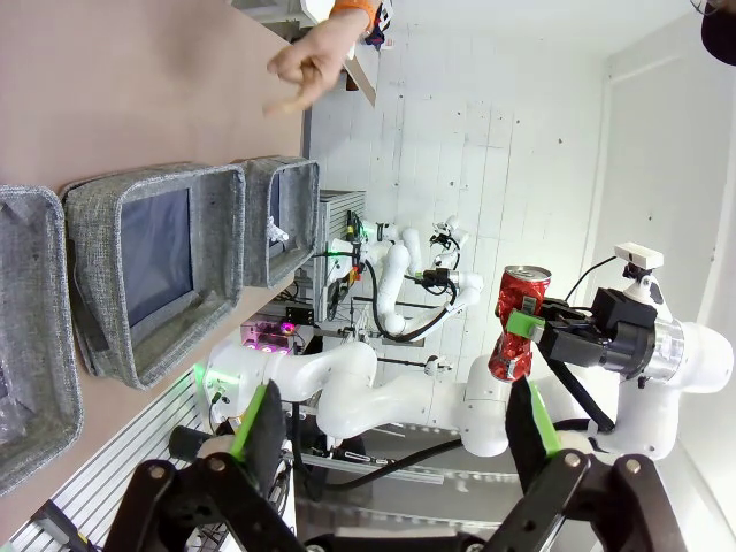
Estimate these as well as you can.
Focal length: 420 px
Comparing how far the point at (288, 121) and the point at (531, 146) are from the camera, the nearer is the point at (288, 121).
Comparing how far the point at (261, 301) and the point at (158, 174) are from the camera, the nearer is the point at (158, 174).
Comparing how far the point at (411, 151) and the point at (232, 263) are from the camera, the nearer is the point at (232, 263).
From the point at (232, 263) to the point at (411, 151) it is 304 cm.
The estimated depth of the point at (519, 132) from the camera is 318 cm.
As the crow flies, the point at (288, 121) to the point at (531, 146) is 283 cm.
The point at (261, 301) lies at a distance from the point at (158, 174) of about 55 cm.
